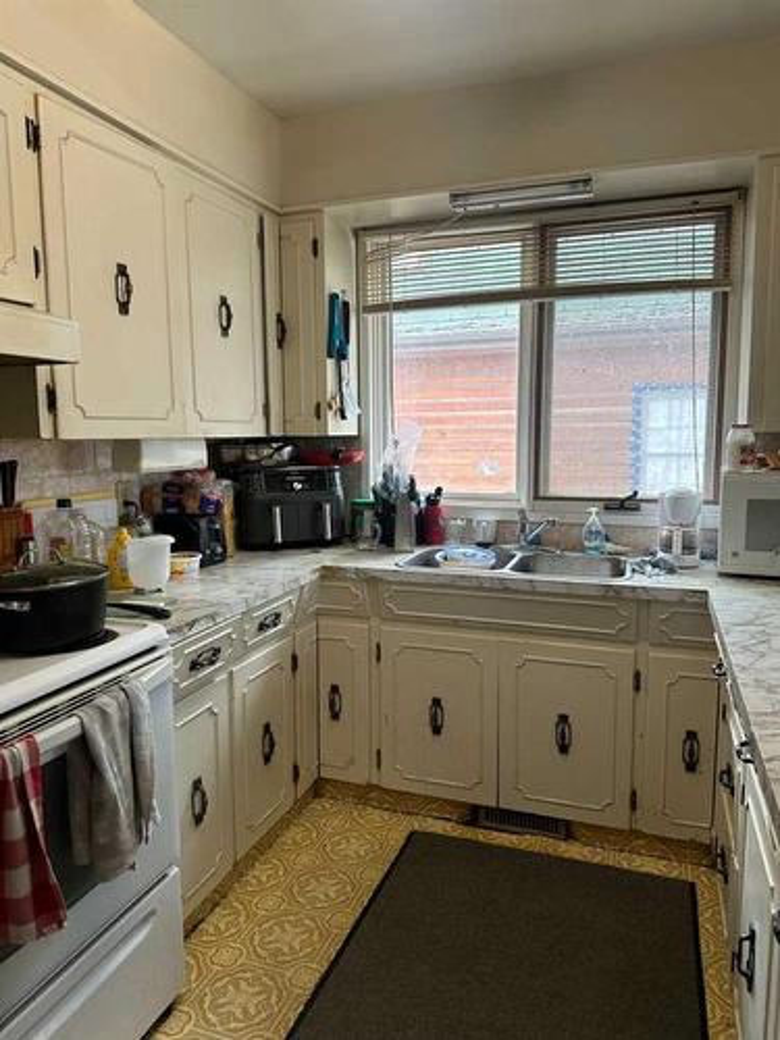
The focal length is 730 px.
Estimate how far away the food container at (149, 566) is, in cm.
208.6
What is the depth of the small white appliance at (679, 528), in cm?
263.7
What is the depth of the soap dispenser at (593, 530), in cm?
281.4
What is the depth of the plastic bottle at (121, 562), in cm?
209.8
